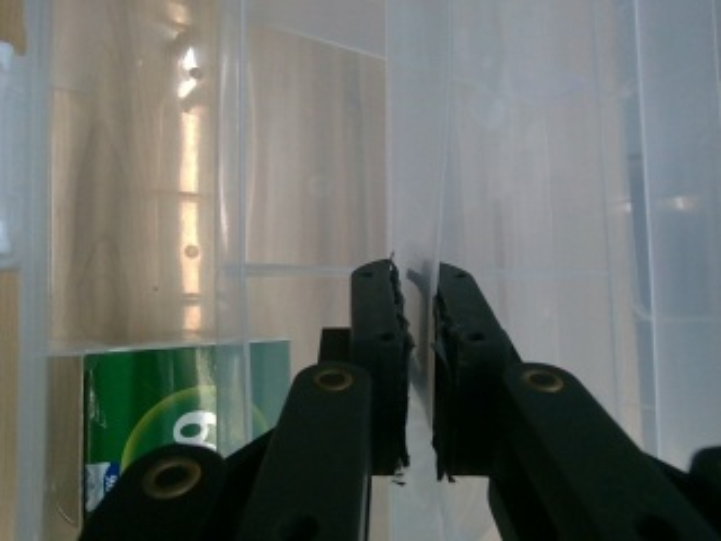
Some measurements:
Determine the additional camera distance of the surface at column 14, row 316 over the surface at column 352, row 429. Report lengths in cm. No need to be exact. Say it as you would aloud.
Fifteen centimetres.

Could you check which is nearer to the camera, the surface at column 352, row 113 or the surface at column 98, row 41?
The surface at column 98, row 41.

What's the depth of the surface at column 77, row 111 in this frame, in cm? No need to be exact. Say it as you would aloud.
Twenty-three centimetres.

Estimate the camera's range to the surface at column 116, row 258. Report lengths in cm. No need to be exact. Say it as you would aloud.
Twenty-four centimetres.

Compute the depth of the surface at column 91, row 154 in camera coordinates. Report lengths in cm. No need to be exact. Say it as you would aloud.
Twenty-four centimetres.

What is the Euclidean distance between the surface at column 352, row 113 and the surface at column 77, row 111, in cm? No need to be exact. Say it as you would aloud.
Sixteen centimetres.

